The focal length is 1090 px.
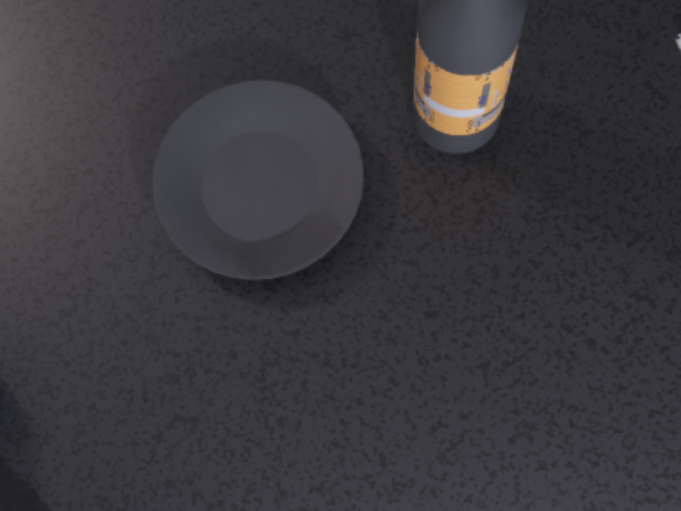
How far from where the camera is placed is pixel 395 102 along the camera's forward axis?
96.6 cm

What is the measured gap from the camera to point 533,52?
38.35 inches

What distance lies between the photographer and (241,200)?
94.2 cm

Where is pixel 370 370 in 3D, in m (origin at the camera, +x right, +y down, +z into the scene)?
(0.025, 0.095, 0.898)

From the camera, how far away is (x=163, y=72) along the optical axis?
985 millimetres

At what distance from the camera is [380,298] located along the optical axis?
3.003 ft

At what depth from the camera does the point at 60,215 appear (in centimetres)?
94.9

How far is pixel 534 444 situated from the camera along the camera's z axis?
2.871 ft

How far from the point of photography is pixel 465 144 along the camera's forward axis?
93.2 centimetres

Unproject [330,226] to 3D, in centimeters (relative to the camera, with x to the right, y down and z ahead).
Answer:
(-0.8, -2.4, 91.8)
